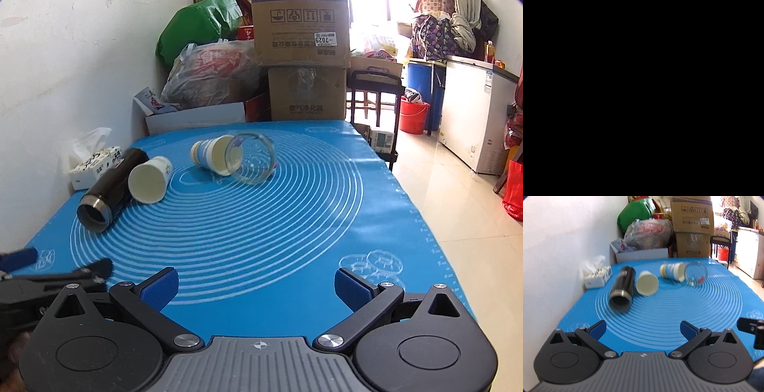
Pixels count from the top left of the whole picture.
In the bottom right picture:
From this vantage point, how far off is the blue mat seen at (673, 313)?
about 10.5 in
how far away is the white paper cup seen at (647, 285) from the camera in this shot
about 13.3 in
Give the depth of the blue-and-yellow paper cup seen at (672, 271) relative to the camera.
about 15.1 in
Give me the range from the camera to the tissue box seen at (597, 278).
about 16.7 in
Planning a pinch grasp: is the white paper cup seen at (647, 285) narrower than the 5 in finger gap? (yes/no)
yes
